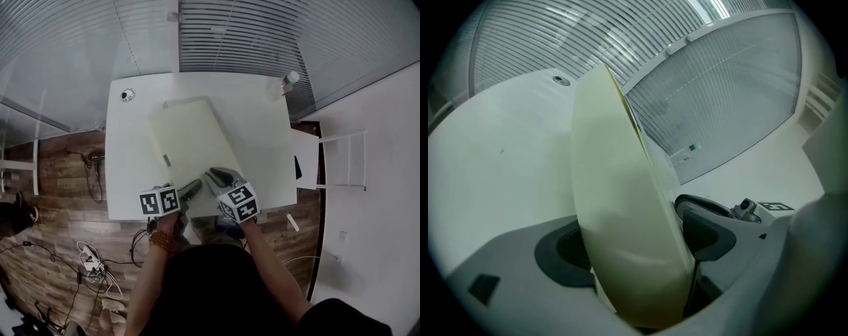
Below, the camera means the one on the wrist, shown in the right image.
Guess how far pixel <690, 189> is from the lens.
119.6 centimetres from the camera.
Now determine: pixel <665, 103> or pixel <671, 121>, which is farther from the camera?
I think pixel <671, 121>.
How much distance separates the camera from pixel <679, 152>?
Roughly 57.7 centimetres from the viewpoint.
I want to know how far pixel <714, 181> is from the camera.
It's about 103.4 centimetres away.
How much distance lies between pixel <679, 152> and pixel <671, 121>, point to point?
Best guess: 19.7 centimetres.
